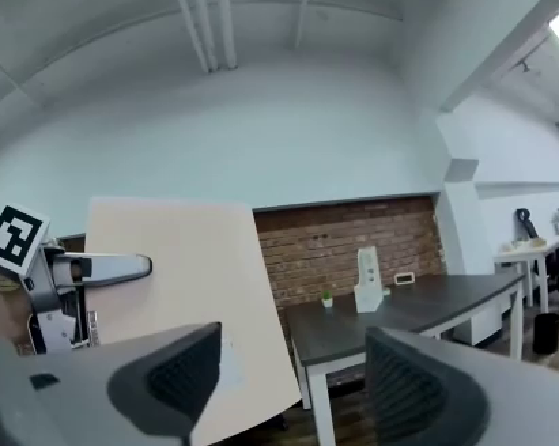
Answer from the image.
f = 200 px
the depth at the table at column 437, row 301?

0.7 metres.

please estimate depth for pixel column 257, row 333

0.3 metres.

How far is the folder at column 188, row 313 from where the picture was taken?

0.2 metres.

Distance of the folder at column 188, row 313 relative to pixel column 203, row 71?

2.1 metres.

Camera distance of pixel column 352, row 196?

1.4 metres.

Tell me the distance from the viewpoint to pixel column 227, row 151.

1.4 metres.

What's the distance from my viewpoint to pixel column 157, row 297?

0.2 metres.

